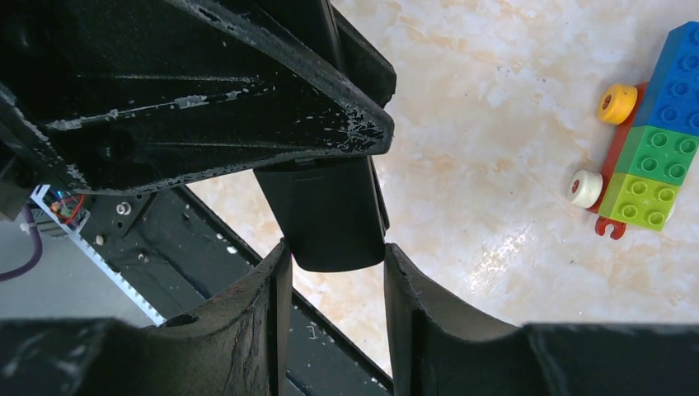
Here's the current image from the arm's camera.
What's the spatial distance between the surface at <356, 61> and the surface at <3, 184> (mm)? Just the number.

88

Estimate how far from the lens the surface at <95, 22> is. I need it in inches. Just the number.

2.6

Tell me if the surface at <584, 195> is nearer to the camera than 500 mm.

Yes.

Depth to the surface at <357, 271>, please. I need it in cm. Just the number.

32.7

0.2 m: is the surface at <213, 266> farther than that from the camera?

Yes.

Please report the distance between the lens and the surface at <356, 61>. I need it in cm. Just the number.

10.2

